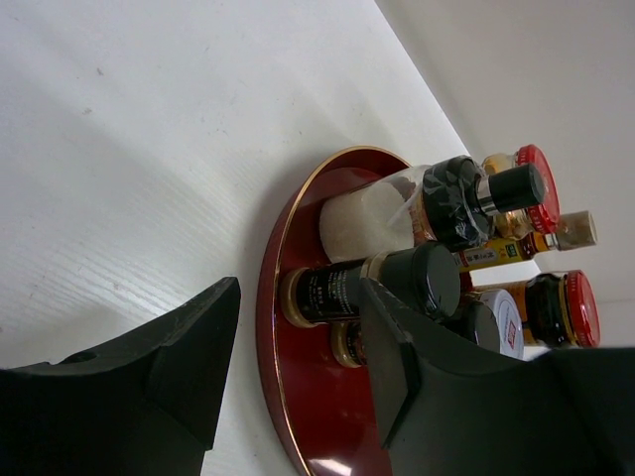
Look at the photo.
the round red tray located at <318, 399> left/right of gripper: Right
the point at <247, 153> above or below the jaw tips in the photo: Above
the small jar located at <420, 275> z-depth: 18.1 cm
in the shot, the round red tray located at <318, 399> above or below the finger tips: Below
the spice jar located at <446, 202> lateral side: Right
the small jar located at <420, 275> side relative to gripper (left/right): Right
